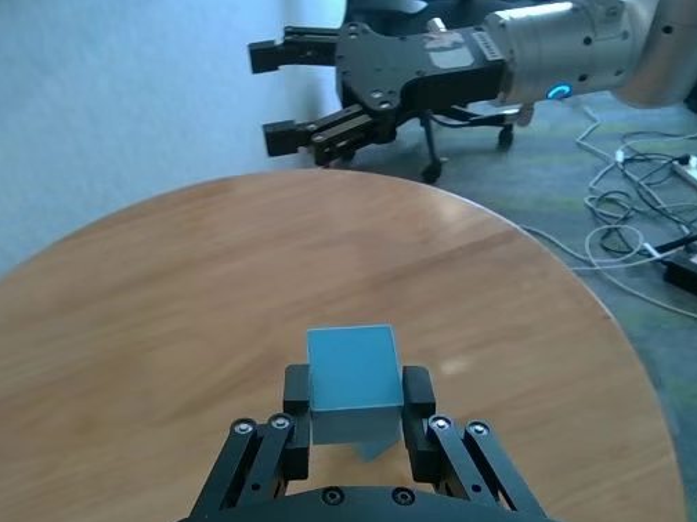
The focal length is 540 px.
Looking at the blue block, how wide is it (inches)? roughly 1 inch
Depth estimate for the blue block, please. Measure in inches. roughly 7 inches
